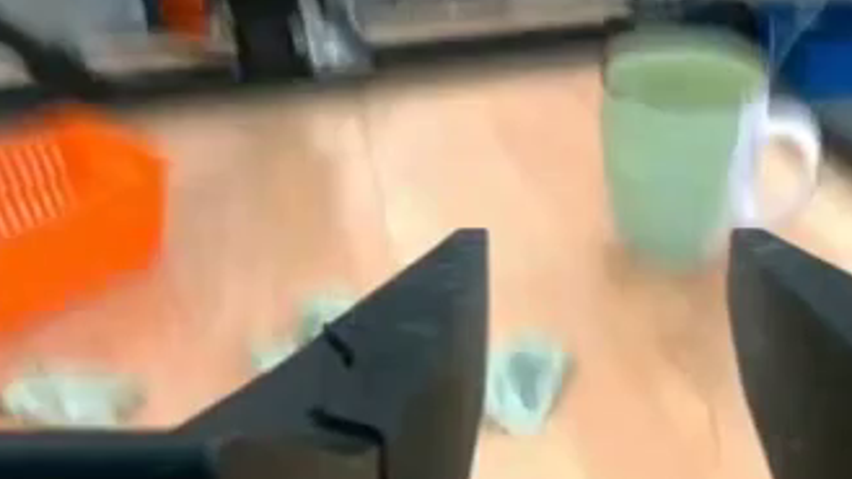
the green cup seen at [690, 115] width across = 0.108 m
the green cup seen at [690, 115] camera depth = 0.407 m
